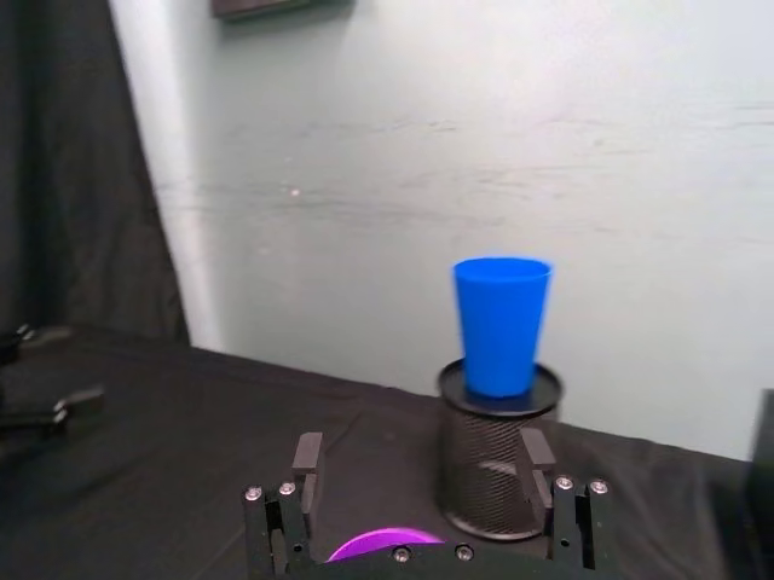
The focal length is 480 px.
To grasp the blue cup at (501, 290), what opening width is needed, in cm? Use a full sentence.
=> For the blue cup at (501, 290), the width is 4.9 cm.
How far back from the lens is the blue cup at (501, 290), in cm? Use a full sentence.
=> From the viewpoint of this photo, the blue cup at (501, 290) is 28.0 cm away.
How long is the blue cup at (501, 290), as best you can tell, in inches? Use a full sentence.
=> Measured along its longest side, the blue cup at (501, 290) is about 3.8 in.
